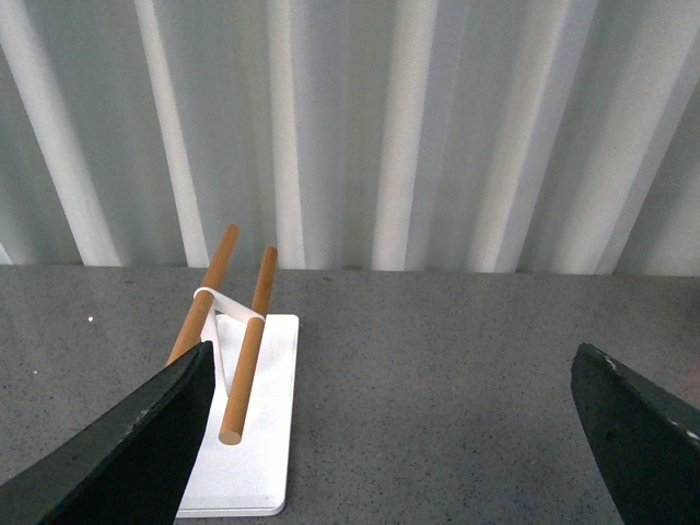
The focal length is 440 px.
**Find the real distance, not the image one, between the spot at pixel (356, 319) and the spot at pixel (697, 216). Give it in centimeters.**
55.3 cm

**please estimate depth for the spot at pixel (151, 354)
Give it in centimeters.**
49.4 cm

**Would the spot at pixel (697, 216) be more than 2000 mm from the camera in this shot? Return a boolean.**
false

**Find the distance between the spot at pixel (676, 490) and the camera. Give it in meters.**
0.072 m

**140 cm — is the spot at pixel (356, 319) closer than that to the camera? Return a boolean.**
true

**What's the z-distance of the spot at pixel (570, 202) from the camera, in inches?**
25.8 in

